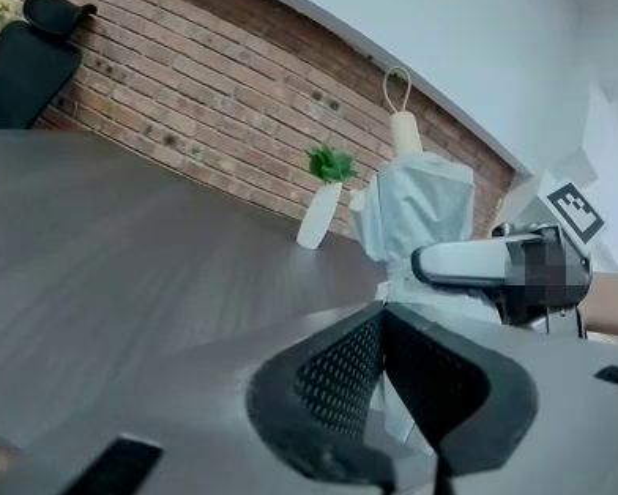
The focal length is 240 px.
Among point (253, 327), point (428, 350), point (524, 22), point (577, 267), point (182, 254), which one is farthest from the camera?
point (524, 22)

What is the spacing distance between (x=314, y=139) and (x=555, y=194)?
803 millimetres

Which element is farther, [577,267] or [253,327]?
[253,327]

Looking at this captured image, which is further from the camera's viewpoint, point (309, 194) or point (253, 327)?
point (309, 194)

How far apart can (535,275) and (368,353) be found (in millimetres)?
127

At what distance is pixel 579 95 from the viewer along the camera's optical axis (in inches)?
21.31

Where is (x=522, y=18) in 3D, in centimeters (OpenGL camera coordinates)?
(98.7, 112.2, -49.7)

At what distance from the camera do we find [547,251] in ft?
0.374

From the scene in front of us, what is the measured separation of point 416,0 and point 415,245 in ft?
3.250

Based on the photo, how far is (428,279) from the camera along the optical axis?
0.129m

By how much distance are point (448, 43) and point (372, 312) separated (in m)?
1.034

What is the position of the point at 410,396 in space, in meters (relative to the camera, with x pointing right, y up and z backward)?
(0.039, -0.068, -0.094)

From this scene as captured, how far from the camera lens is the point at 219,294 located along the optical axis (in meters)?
0.385

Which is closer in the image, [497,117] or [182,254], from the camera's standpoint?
[182,254]

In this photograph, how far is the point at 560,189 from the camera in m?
0.124

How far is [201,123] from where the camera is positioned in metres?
0.758

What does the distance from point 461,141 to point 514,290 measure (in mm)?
1069

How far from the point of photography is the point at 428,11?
0.525 meters

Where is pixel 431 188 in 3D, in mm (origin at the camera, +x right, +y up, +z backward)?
(82, 39, -144)

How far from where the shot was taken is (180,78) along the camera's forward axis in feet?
2.260

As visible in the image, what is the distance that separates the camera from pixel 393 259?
0.161 metres

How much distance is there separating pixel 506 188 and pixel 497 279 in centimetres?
137.7

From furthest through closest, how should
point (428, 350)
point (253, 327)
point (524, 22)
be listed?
point (524, 22) → point (253, 327) → point (428, 350)
